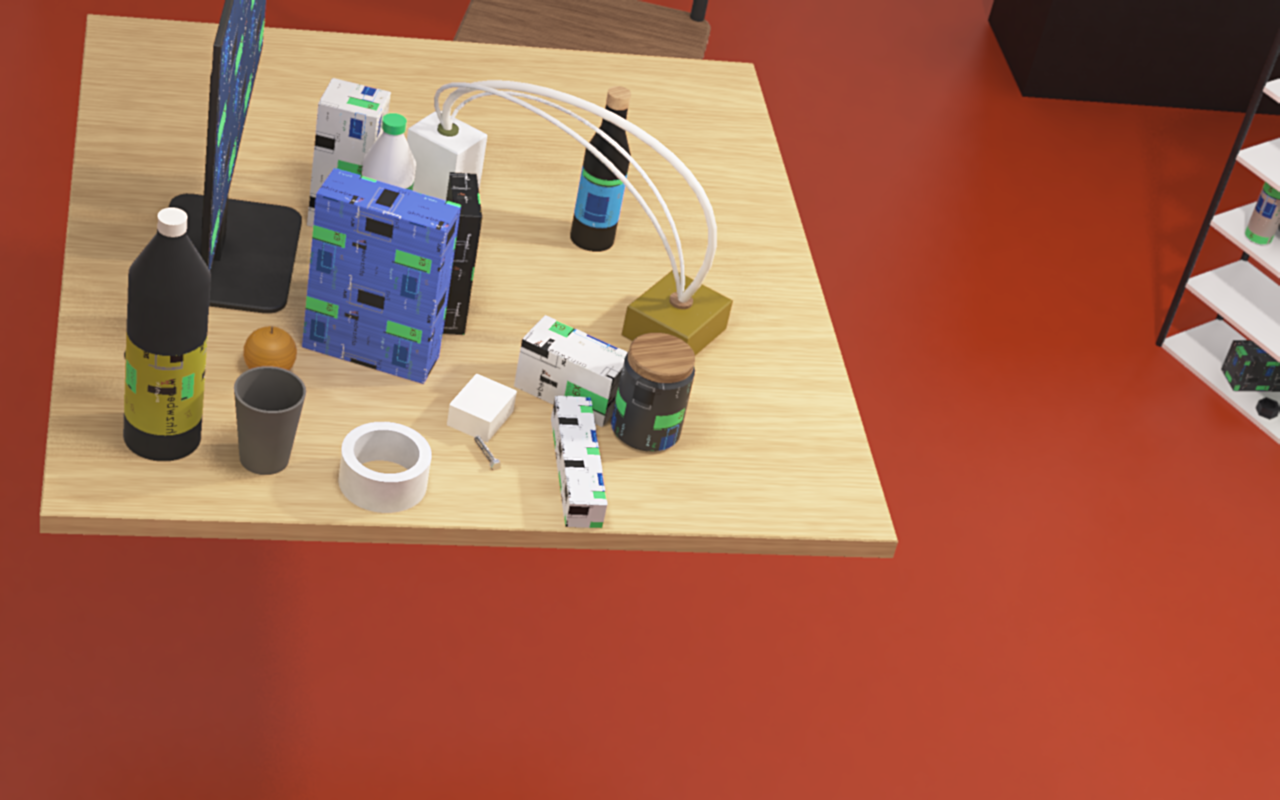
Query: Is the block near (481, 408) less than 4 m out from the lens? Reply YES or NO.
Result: YES
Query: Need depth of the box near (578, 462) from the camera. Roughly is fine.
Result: Roughly 2.7 m
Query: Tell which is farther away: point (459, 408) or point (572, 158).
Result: Point (572, 158)
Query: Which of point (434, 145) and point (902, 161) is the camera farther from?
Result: Point (902, 161)
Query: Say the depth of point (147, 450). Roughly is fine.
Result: Roughly 2.6 m
